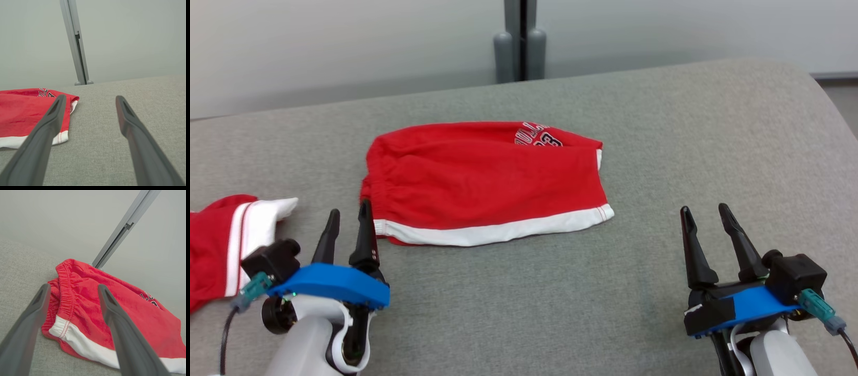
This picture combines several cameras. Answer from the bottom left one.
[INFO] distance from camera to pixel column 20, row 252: 25.8 centimetres
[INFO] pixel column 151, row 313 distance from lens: 25.1 centimetres
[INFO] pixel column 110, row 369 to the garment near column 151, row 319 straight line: 11.8 centimetres
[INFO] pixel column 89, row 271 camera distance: 23.6 centimetres
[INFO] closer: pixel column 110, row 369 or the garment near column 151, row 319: Pixel column 110, row 369
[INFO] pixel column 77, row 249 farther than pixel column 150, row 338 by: 38.5 centimetres
